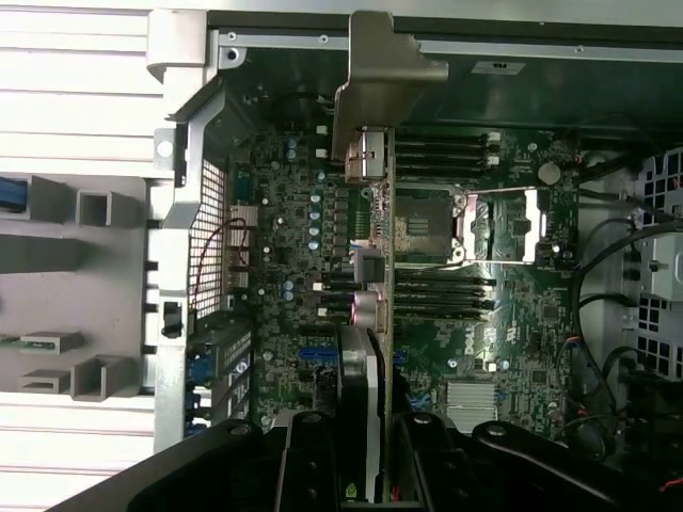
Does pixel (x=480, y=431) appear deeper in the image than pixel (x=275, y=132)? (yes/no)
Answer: no
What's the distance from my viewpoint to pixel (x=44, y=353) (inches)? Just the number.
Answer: 14.5
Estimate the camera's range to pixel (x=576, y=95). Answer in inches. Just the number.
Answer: 11.4
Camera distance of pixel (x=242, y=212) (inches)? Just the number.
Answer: 13.6
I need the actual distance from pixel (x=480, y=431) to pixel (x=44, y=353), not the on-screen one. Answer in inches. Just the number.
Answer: 15.8
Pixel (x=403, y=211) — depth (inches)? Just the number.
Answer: 14.6
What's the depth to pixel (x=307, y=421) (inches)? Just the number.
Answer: 4.2
